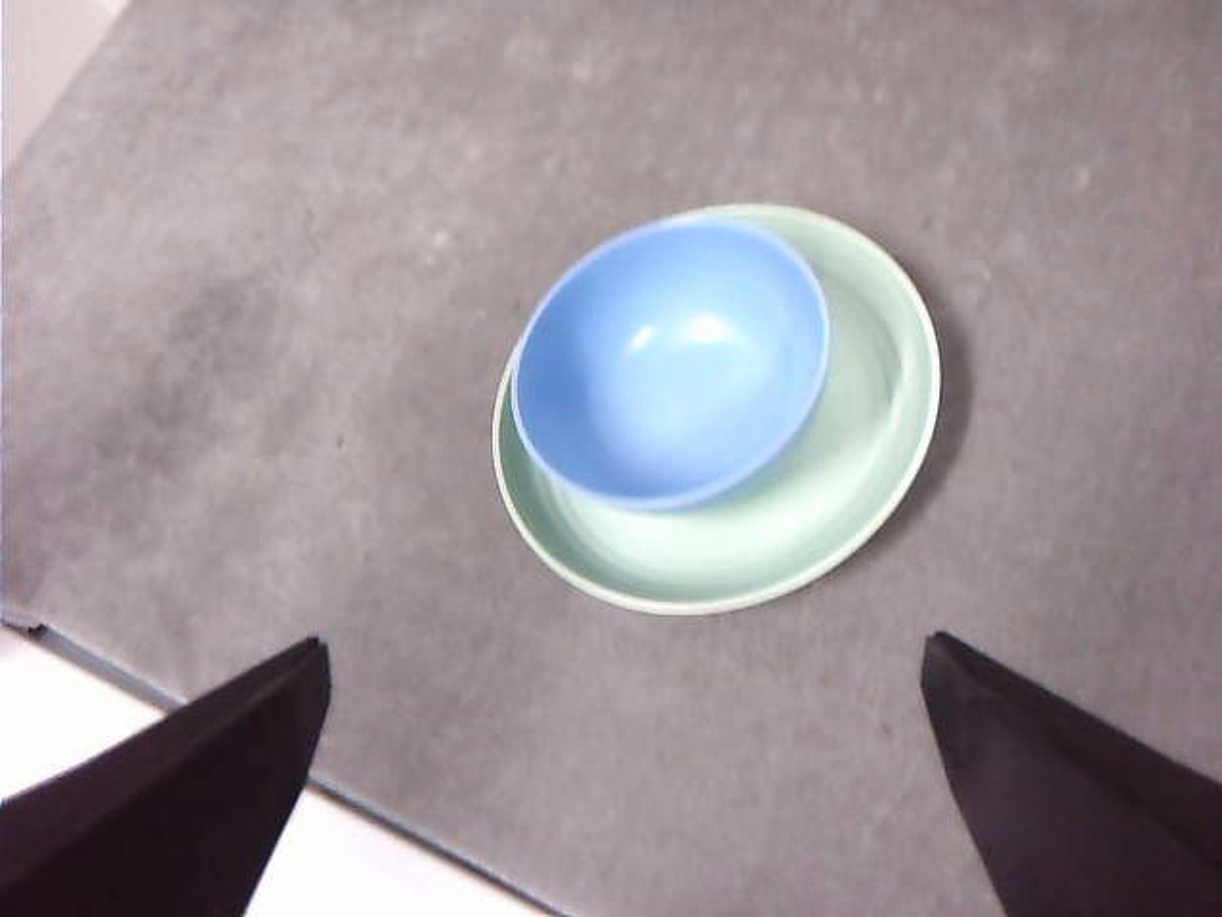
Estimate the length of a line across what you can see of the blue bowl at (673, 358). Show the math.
True size ≈ 13.7 cm
Opposite edges: (522, 438), (819, 289)
Size in pixels = √((819 - 522)² + (438 - 289)²) = 332 px
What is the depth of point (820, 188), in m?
0.430
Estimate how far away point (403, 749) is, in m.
0.381
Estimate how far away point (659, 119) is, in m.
0.484
